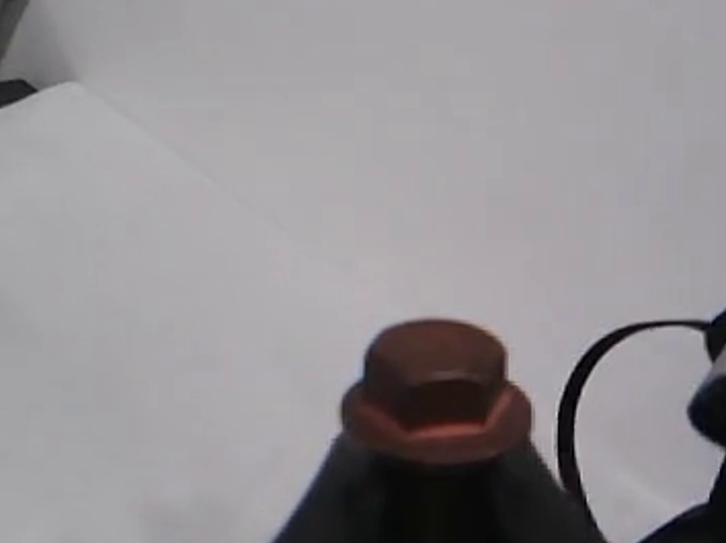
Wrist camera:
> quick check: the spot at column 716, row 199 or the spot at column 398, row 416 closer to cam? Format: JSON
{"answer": "spot at column 398, row 416"}
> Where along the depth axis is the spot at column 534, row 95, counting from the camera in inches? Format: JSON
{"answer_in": 25.3}
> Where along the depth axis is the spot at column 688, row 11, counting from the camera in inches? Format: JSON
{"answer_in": 23.3}
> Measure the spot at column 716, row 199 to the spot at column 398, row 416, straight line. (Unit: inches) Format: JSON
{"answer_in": 22.2}
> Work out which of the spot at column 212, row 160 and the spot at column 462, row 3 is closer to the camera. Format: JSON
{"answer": "spot at column 462, row 3"}
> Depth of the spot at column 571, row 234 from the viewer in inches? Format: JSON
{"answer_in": 26.0}
